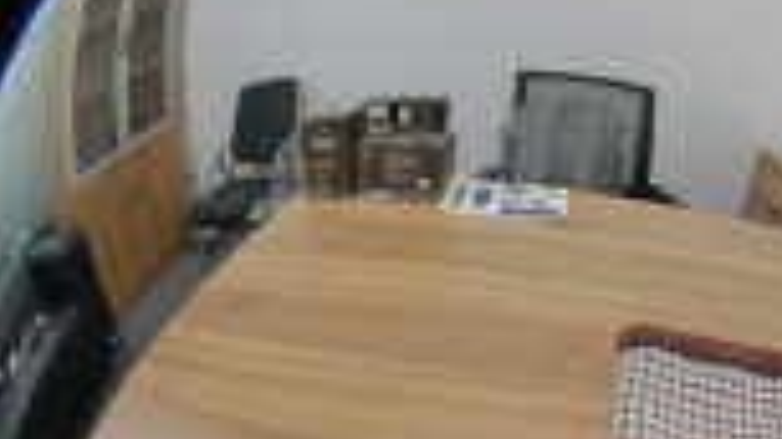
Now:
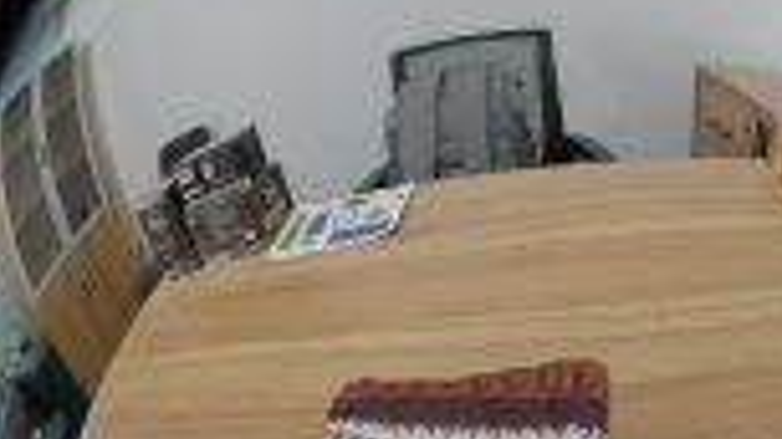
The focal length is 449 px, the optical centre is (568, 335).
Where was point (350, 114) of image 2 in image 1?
hidden
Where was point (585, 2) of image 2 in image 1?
[676, 69]
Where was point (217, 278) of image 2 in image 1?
[376, 210]
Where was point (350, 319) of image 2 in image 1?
[545, 270]
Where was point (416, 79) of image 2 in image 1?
[539, 101]
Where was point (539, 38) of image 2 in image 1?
[646, 96]
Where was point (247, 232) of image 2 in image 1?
[423, 181]
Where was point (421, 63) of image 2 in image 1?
[544, 89]
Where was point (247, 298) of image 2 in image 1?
[428, 233]
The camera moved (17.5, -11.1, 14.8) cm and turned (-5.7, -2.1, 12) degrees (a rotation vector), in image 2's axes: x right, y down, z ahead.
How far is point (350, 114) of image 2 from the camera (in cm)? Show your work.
Match in image 1: hidden, so can't triangulate
Estimated depth ≈ 136.9 cm
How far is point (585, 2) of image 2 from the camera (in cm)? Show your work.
Match in image 1: (676, 69)
Lens distortion: too large to triangulate
Estimated depth ≈ 120.3 cm
